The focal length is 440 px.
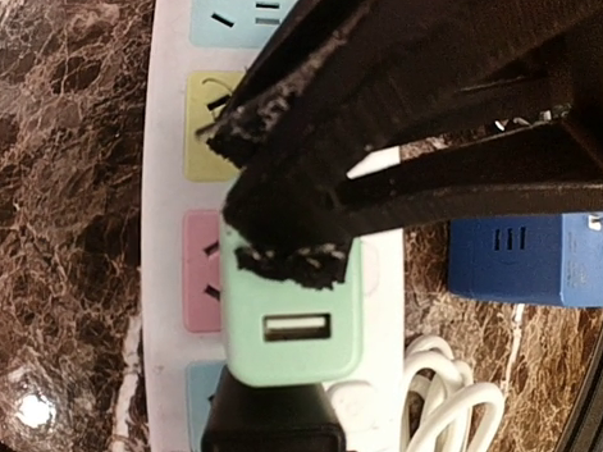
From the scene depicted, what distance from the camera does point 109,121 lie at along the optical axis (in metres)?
0.141

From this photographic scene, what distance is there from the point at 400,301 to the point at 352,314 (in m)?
0.056

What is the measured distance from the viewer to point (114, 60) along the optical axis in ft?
0.470

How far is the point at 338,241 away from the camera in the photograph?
0.070 metres

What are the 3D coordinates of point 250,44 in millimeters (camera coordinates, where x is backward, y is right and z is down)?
(-122, -15, -54)

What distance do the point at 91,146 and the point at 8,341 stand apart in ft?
0.242

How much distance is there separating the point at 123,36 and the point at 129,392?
5.08 inches

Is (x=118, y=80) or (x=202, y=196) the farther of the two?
(x=118, y=80)

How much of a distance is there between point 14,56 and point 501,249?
194mm

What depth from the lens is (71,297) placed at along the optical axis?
13.2 cm

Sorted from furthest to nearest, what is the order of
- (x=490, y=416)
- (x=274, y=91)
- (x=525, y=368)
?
(x=525, y=368) → (x=490, y=416) → (x=274, y=91)

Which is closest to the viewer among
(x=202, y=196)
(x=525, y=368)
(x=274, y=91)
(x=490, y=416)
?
(x=274, y=91)

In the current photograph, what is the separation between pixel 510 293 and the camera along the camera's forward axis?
0.144 meters

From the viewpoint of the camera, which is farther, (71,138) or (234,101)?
(71,138)

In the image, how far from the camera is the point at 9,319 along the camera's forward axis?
0.124 metres

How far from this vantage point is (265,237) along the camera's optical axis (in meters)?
0.069

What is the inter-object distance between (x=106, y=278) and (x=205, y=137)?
2.41 inches

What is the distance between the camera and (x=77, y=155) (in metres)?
0.137

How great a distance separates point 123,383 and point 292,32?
0.126 m

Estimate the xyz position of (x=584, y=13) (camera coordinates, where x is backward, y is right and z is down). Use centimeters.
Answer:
(-3.5, 2.9, -2.2)

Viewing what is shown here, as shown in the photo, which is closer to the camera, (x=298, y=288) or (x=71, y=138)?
(x=298, y=288)

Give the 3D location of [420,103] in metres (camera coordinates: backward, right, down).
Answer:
(-0.048, 0.014, -0.014)

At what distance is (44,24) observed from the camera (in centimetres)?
13.5
